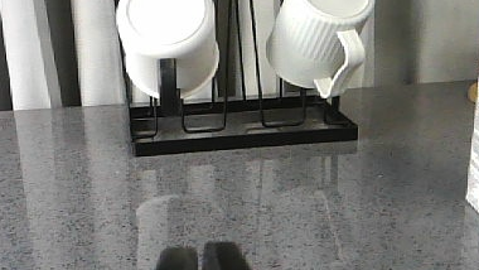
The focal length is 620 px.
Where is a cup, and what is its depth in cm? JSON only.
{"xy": [328, 4], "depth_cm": 53.7}
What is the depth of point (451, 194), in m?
0.485
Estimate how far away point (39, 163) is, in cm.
58.0
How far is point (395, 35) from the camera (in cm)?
82.8
